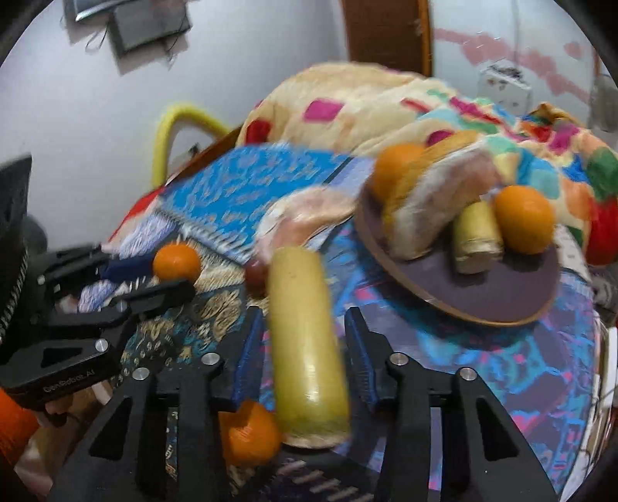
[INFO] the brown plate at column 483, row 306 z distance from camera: 12 cm
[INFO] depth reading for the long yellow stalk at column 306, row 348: 10 cm
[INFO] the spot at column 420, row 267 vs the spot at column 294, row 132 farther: The spot at column 294, row 132
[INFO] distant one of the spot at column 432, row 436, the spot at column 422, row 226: The spot at column 422, row 226
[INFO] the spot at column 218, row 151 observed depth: 63 cm
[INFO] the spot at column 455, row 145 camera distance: 11 cm
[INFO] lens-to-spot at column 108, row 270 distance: 12 cm
